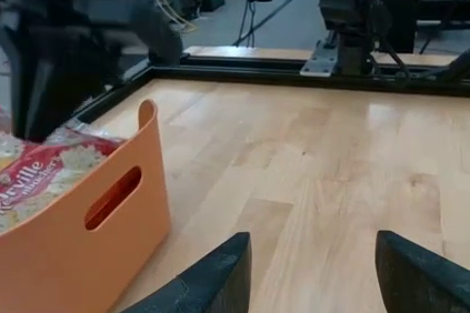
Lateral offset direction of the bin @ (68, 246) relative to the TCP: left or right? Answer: left
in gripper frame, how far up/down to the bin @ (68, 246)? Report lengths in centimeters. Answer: down 5
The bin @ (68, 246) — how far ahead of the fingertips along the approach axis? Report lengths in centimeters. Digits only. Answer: 9
